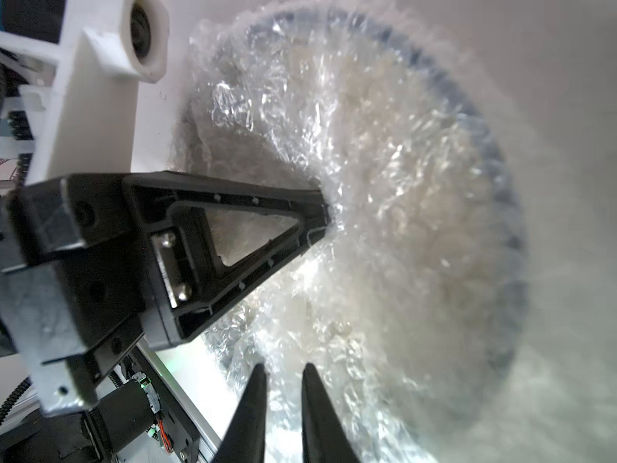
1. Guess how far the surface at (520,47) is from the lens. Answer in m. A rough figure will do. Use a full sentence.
From where the picture was taken, the surface at (520,47) is about 0.09 metres away.
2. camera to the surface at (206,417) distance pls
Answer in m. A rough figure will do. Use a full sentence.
The camera is separated from the surface at (206,417) by 0.28 metres.
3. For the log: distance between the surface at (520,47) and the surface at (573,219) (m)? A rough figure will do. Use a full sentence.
The distance from the surface at (520,47) to the surface at (573,219) is 0.05 metres.
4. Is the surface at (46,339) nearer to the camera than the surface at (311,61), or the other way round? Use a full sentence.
For the surface at (311,61) versus the surface at (46,339), closer to the camera is the surface at (46,339).
